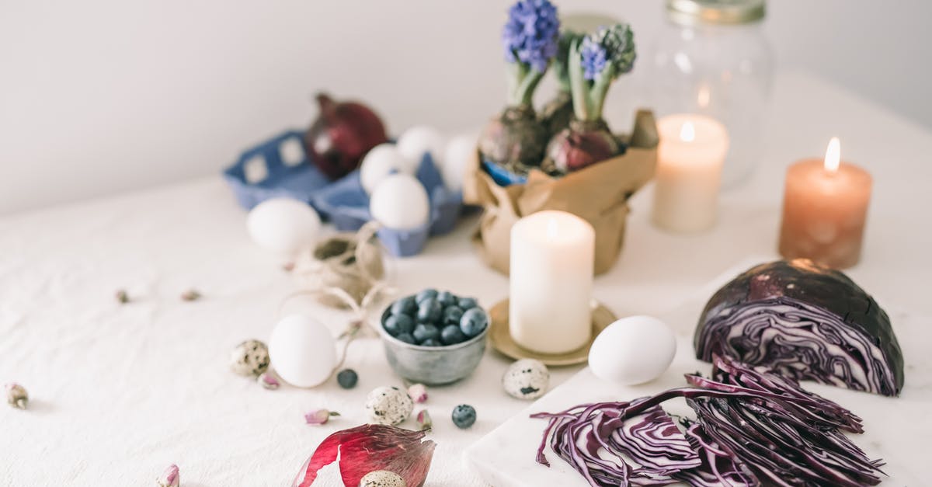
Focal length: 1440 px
Is the orange pillar candle located at <825, 210>'s width under 11 centimetres? Yes or no?
Answer:
Yes
Tell me if the white pillar candle located at <551, 282> is wider than 10 centimetres. Yes or no?
Answer:
No
I need the actual distance from the kraft paper wrap located at <565, 196> to the white pillar candle located at <551, 282>, not the on-screen one. Give it in centimetres.
Answer:
9.9 centimetres
What's the biggest dimension of the orange pillar candle located at <825, 210> in centimetres?
Answer:
9.5 centimetres
Decide: the white pillar candle located at <551, 282> or the kraft paper wrap, larger in actual size.
Answer:
The kraft paper wrap
The blue egg carton located at <335, 196> vs the white pillar candle located at <551, 282>, which is nearer the lens?
Answer:
The white pillar candle
How far is the orange pillar candle located at <825, 210> to the blue egg carton located at <335, 196> in centimetres?
Answer:
39.1 centimetres
